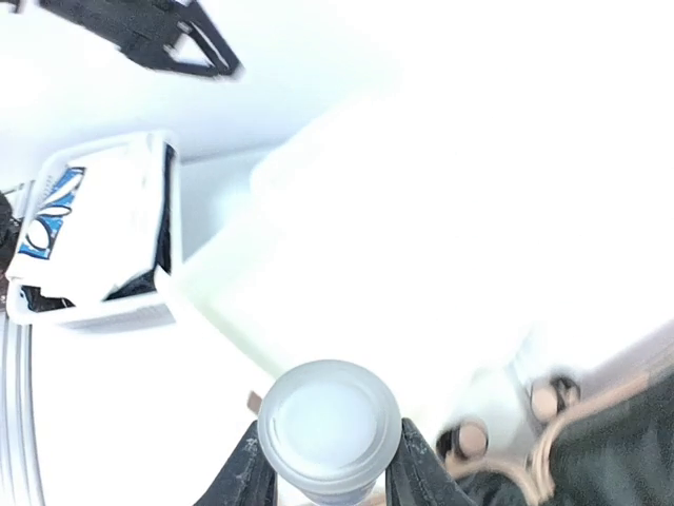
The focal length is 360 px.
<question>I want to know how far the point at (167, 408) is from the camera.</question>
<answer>about 41.5 centimeters</answer>
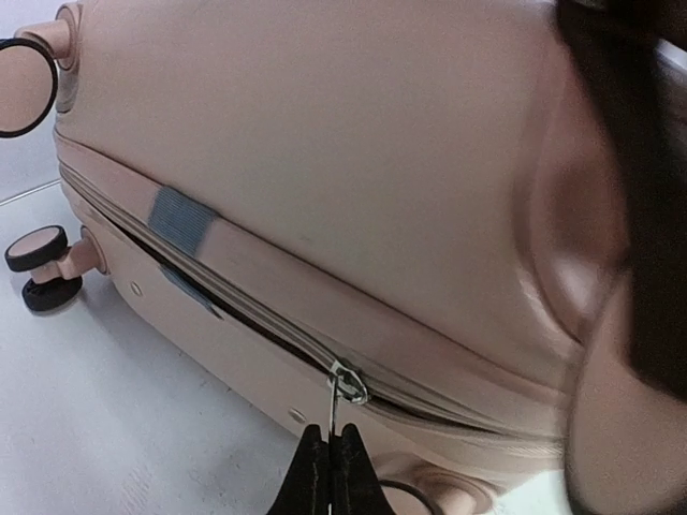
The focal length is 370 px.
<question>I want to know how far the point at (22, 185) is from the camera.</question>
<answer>about 36.3 centimeters</answer>
